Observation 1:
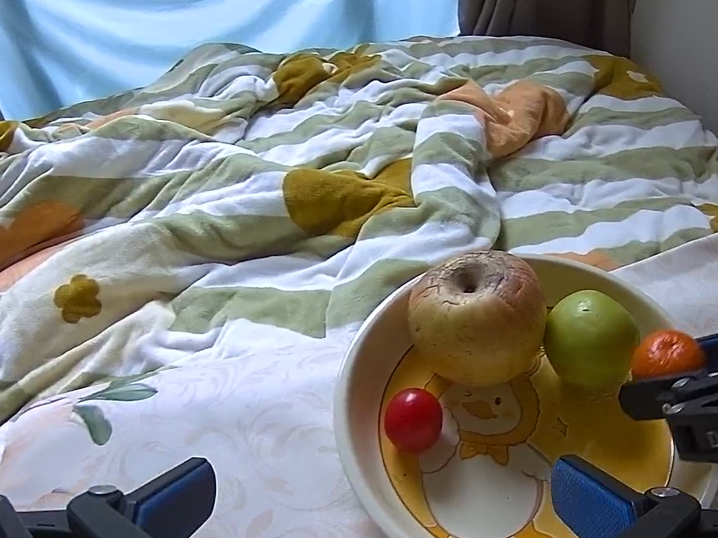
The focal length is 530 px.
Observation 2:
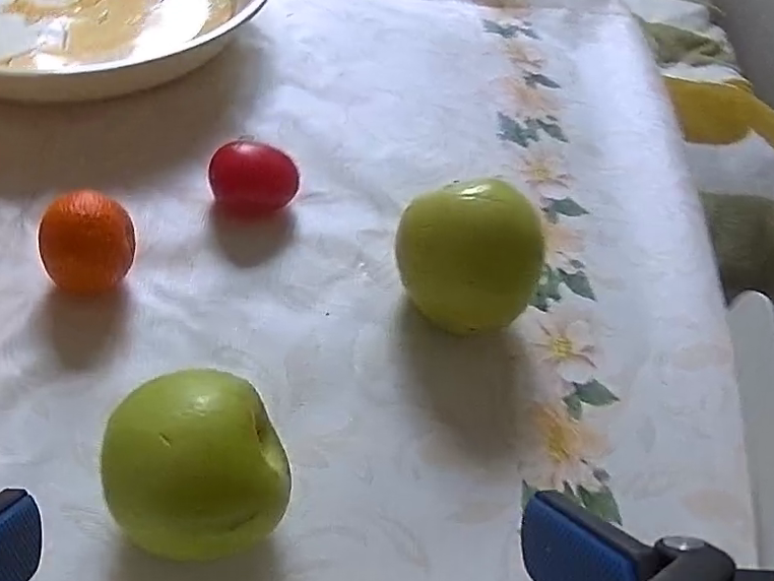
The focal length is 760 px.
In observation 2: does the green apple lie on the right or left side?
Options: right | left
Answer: left
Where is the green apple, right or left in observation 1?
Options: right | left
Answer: right
